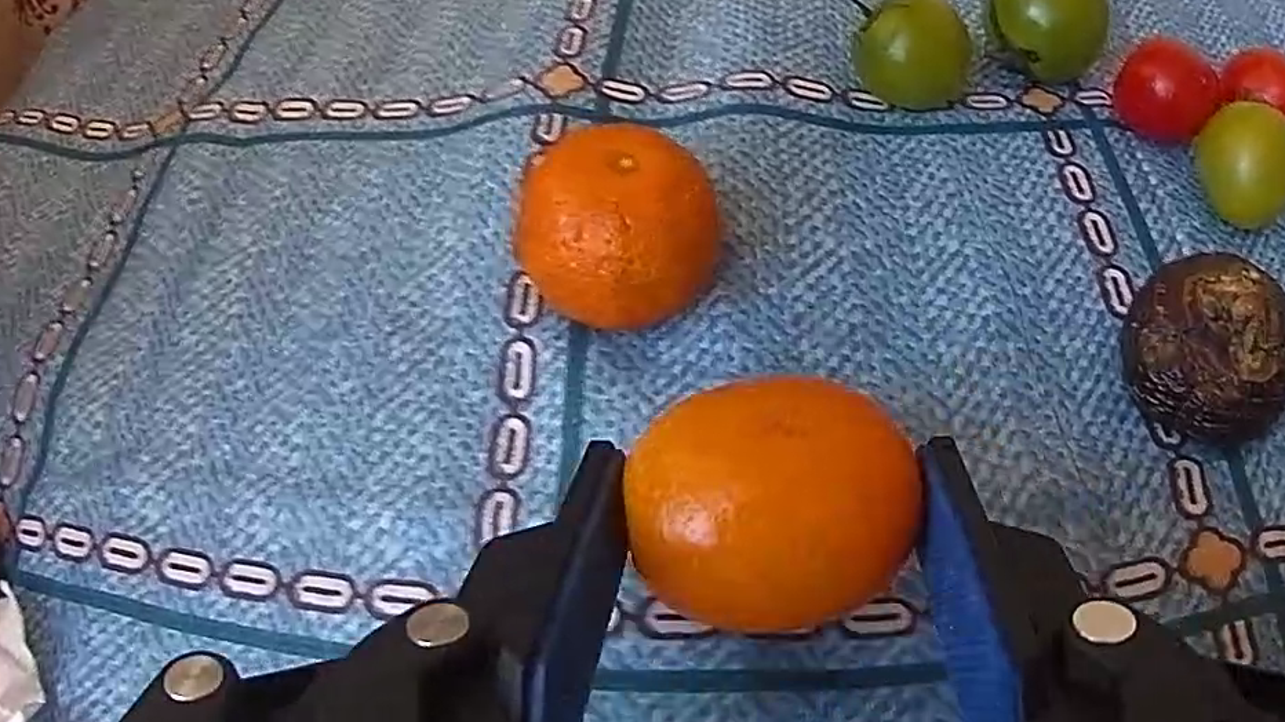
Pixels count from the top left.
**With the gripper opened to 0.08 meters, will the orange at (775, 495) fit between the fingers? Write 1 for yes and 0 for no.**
1

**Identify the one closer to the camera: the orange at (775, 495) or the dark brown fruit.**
The orange.

